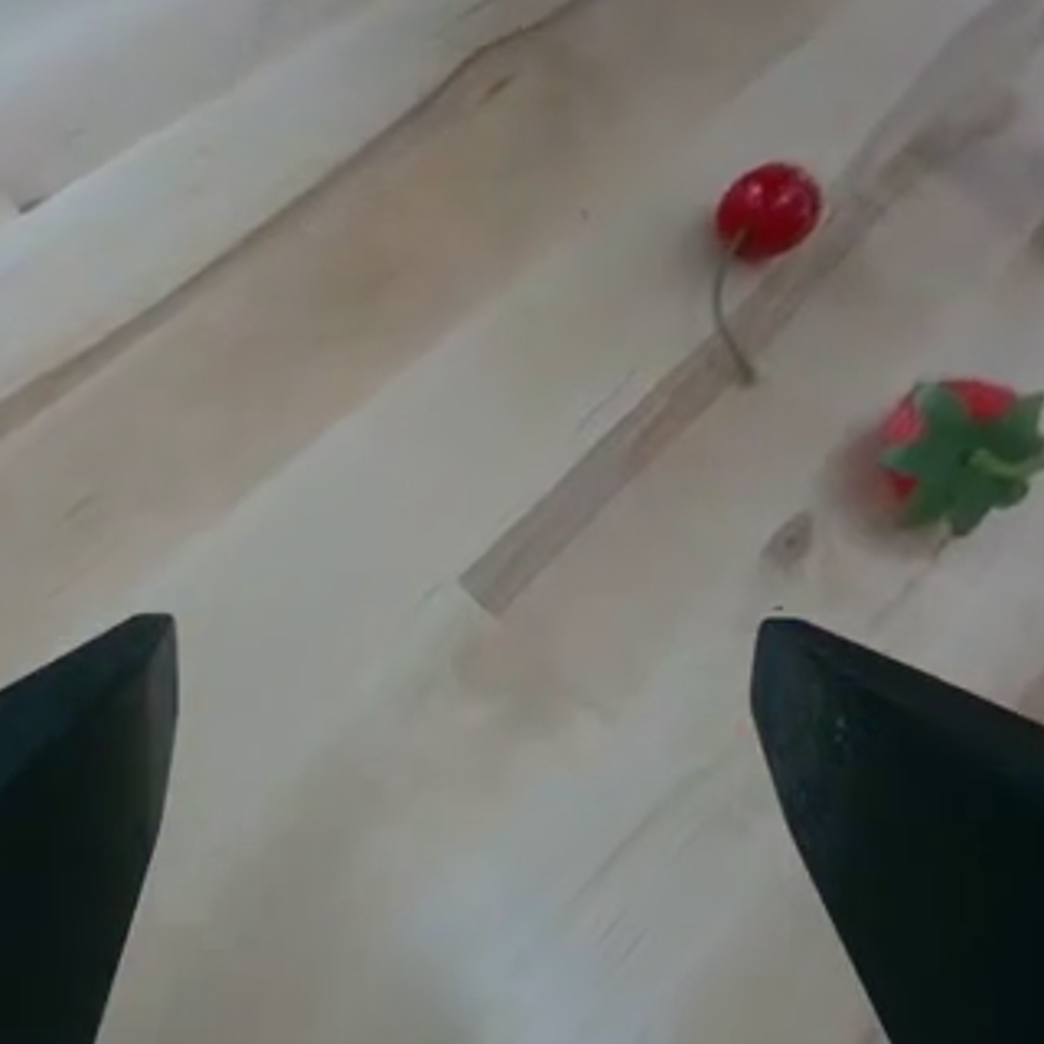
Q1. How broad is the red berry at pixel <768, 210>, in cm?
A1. 2.6 centimeters.

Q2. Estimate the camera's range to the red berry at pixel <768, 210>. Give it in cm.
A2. 26.5 centimeters.

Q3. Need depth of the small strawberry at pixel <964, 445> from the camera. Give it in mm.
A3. 237 millimeters.

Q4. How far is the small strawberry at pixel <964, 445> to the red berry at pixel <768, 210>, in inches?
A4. 2.9 inches.

